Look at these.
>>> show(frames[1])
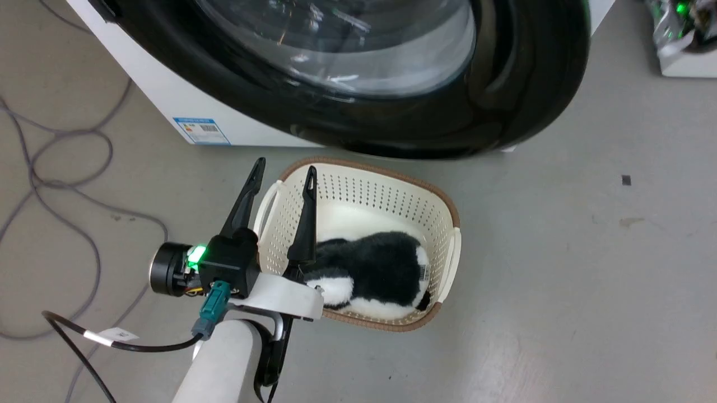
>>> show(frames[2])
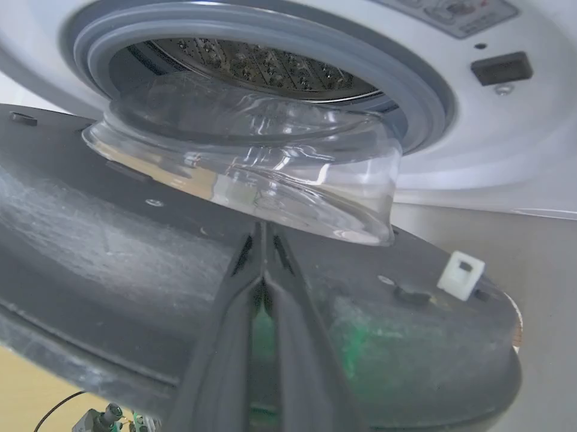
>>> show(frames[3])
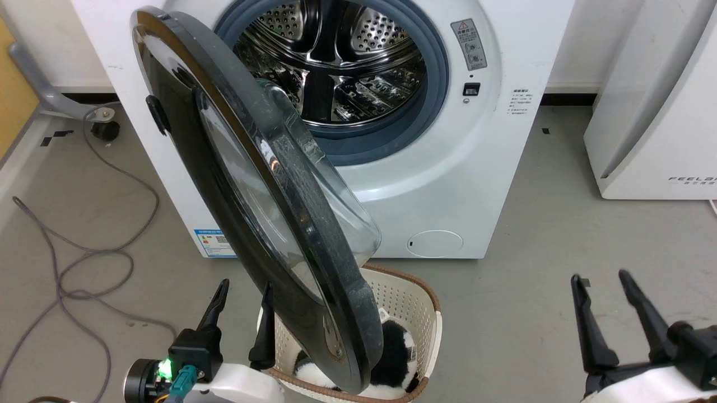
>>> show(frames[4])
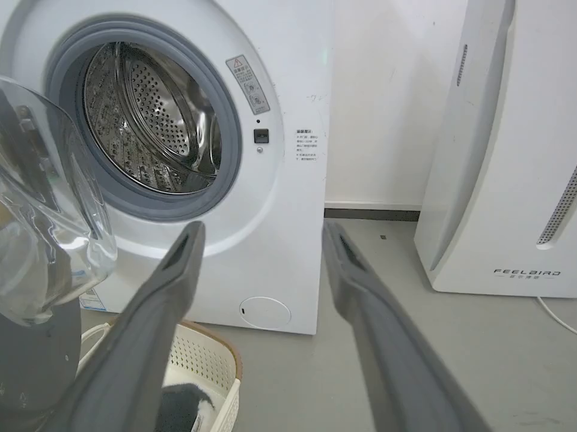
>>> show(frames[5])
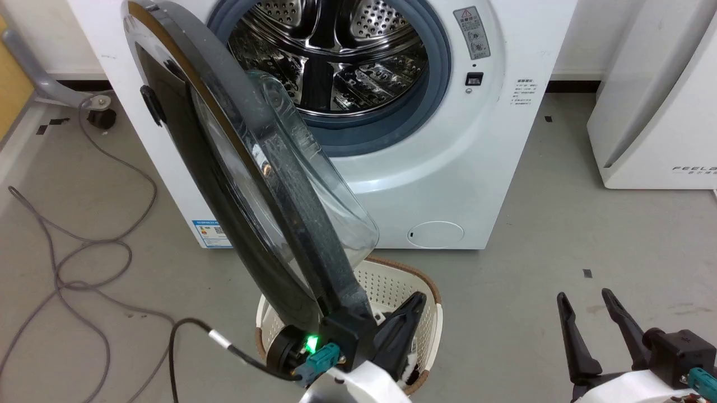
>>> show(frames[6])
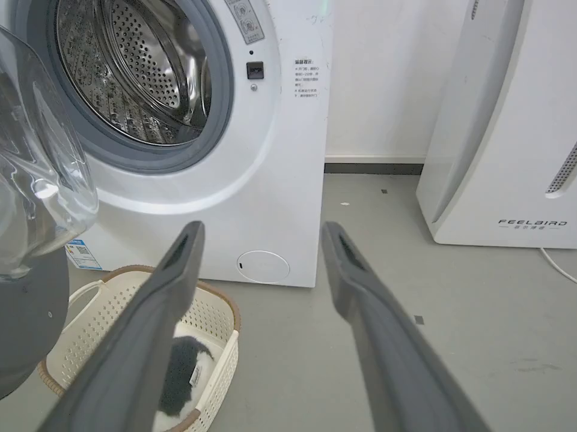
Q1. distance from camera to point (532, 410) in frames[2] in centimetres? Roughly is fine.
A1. 49

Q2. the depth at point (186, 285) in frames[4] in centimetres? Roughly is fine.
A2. 8

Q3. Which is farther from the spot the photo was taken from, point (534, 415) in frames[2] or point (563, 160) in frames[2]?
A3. point (534, 415) in frames[2]

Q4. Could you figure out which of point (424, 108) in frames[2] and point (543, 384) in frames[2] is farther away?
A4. point (543, 384) in frames[2]

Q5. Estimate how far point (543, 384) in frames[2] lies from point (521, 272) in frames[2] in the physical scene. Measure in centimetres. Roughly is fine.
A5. 18

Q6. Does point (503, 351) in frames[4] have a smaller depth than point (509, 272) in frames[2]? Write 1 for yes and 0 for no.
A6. 0

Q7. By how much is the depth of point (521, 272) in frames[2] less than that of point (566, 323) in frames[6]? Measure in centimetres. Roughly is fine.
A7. 10

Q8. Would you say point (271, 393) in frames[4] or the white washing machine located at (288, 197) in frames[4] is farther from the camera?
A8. point (271, 393) in frames[4]

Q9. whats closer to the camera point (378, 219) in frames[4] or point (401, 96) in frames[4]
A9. point (401, 96) in frames[4]

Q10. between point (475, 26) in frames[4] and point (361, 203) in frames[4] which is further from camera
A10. point (361, 203) in frames[4]

